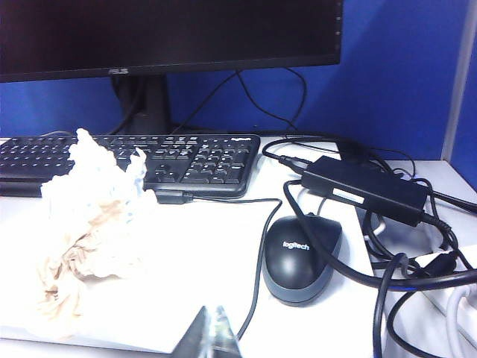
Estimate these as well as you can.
1. Would a student be correct in claiming the camera is closer to the power adapter at (365, 189) than to the black mouse at (301, 258)?
no
2. Assuming the power adapter at (365, 189) and the black mouse at (301, 258) were identical in real size, which would cover fewer pixels, the black mouse at (301, 258) or the power adapter at (365, 189)?
the power adapter
3. From the wrist camera's view, if the gripper slides right, is it moving toward or away from the power adapter at (365, 189)?
toward
